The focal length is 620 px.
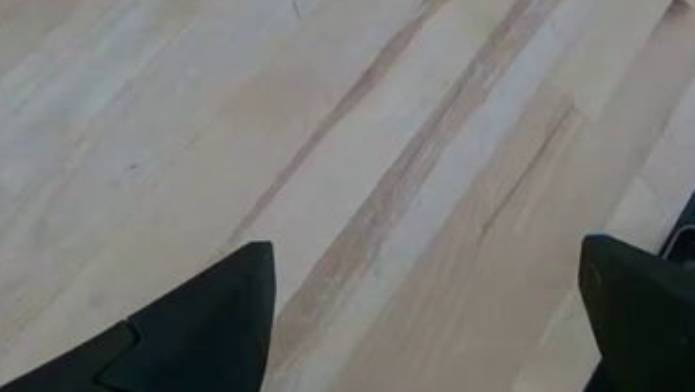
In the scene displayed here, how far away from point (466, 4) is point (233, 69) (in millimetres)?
157

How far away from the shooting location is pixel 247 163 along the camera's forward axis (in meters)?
0.343

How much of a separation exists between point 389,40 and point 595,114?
154 millimetres

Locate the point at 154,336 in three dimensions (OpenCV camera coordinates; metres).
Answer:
(-0.022, 0.016, 0.072)

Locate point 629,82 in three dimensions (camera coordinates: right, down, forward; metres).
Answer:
(0.198, -0.080, 0.419)

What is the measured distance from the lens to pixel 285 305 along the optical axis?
344mm

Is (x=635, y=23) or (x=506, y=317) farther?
(x=635, y=23)

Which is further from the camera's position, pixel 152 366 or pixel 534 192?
pixel 534 192

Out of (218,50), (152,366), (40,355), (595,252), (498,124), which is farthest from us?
(498,124)

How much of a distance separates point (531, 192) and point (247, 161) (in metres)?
0.181

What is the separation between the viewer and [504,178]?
38.6cm

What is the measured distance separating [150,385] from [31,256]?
0.284 meters

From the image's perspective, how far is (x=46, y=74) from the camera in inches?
12.52

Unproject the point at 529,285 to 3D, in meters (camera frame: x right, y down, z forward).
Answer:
(0.114, 0.055, 0.386)

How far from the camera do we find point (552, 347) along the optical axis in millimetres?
387

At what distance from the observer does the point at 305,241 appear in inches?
13.74

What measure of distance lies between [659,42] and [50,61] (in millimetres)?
400

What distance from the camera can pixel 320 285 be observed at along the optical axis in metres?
0.350

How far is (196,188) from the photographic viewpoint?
335 millimetres

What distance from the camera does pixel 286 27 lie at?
1.164ft

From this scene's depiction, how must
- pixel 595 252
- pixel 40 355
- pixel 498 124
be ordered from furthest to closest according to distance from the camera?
pixel 498 124, pixel 40 355, pixel 595 252

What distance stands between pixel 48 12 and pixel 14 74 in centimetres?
3.8
